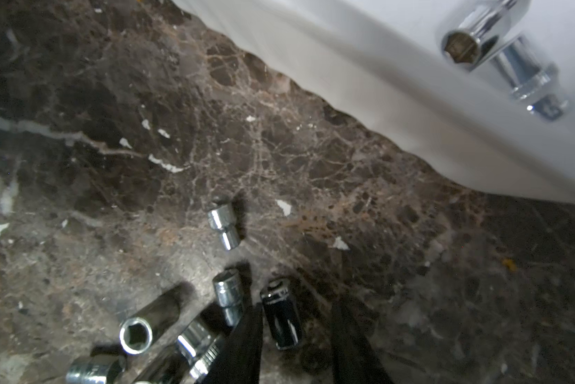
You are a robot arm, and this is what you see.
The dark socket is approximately 1.3 cm in width.
